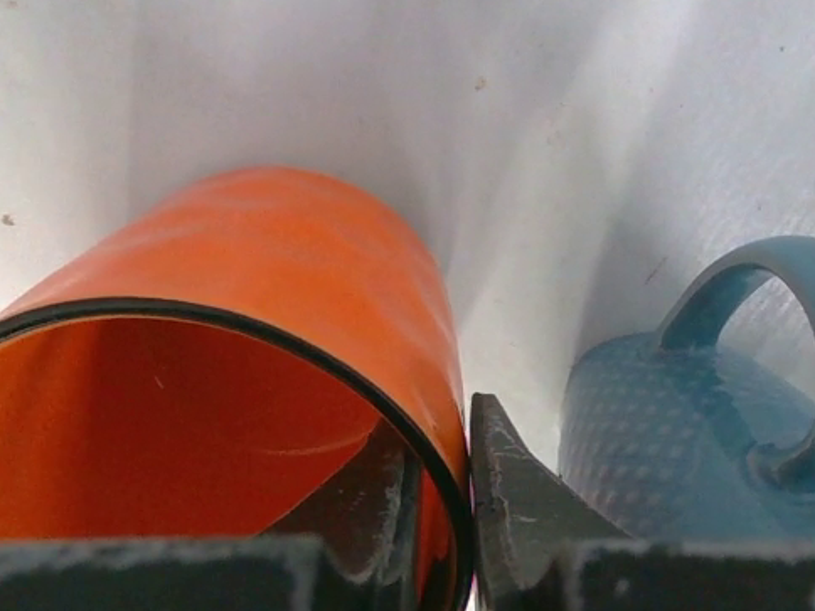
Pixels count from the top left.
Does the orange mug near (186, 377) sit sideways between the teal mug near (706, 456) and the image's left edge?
yes
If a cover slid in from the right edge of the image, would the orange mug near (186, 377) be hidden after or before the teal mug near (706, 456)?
after
